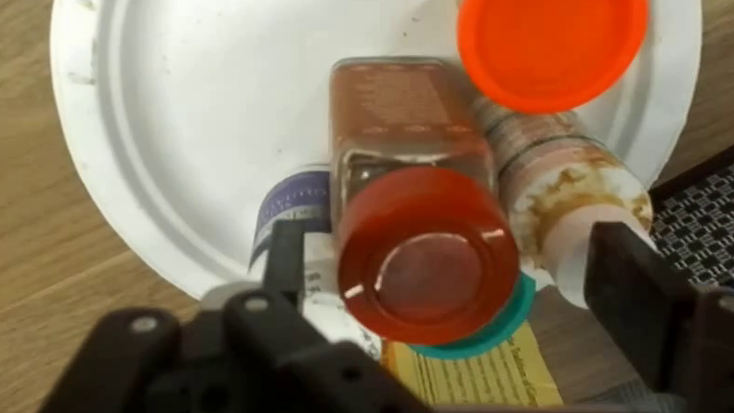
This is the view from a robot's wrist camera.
**Question:** Depth estimate for the point at (93, 287), please. Give it in mm. Roughly is fine.
**Answer:** Around 290 millimetres.

**Question:** in the picture how much farther away the point at (15, 250) is than the point at (360, 153)
Give it in mm. Roughly is fine.
**Answer:** Around 103 millimetres.

**Question:** How much distance lies between the point at (360, 153) and the point at (93, 287), point to point? Give it in mm. Roughly is fine.
**Answer:** Around 171 millimetres.

**Question:** Of the point at (377, 379) and the point at (5, 226), which sits deeper in the scene?
**Answer:** The point at (5, 226).

**Question:** What's the spatial distance between the point at (15, 250) and the point at (377, 379)? Give it in mm. Roughly is fine.
**Answer:** Around 235 millimetres.

**Question:** Looking at this photo, is the point at (412, 26) or the point at (93, 243) farther from where the picture was taken?
**Answer:** The point at (93, 243).

**Question:** Between the point at (412, 26) and the point at (5, 226), how far is it? Give it in mm. Roughly is fine.
**Answer:** Around 182 millimetres.

